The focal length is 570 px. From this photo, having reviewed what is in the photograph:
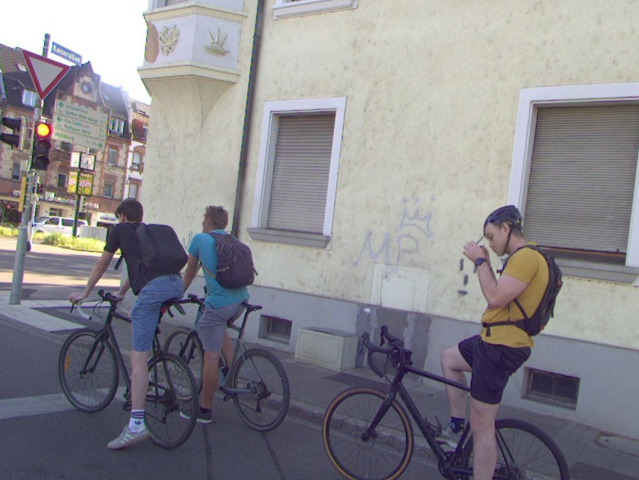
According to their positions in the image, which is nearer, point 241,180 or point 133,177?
point 241,180

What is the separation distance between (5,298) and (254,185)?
565 centimetres

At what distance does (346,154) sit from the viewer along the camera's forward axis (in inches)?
320

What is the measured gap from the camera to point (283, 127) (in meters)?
9.05

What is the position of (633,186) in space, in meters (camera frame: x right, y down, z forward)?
(3.44, -0.57, 6.08)

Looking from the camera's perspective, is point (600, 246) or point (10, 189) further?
point (10, 189)

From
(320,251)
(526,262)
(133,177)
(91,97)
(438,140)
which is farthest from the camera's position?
(133,177)

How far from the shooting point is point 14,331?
8.45 metres

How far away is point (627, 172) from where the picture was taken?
6106 millimetres

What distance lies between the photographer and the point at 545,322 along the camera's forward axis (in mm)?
3370

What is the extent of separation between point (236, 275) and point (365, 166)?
11.3ft

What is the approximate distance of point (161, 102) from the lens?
1029cm

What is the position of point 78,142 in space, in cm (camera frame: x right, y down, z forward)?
(-447, -175, 1121)

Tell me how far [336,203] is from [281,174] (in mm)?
1260

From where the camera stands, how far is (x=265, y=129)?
355 inches

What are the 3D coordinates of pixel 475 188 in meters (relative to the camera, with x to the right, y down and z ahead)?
(1.92, -0.61, 6.98)

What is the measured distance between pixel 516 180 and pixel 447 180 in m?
0.88

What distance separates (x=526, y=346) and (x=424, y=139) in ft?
14.5

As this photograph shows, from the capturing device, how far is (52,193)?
5978 centimetres

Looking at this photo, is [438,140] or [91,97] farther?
[91,97]

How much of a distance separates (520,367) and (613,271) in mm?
3118

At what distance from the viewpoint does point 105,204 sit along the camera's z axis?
66751 millimetres

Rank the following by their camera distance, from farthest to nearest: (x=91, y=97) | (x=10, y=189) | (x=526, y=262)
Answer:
1. (x=91, y=97)
2. (x=10, y=189)
3. (x=526, y=262)
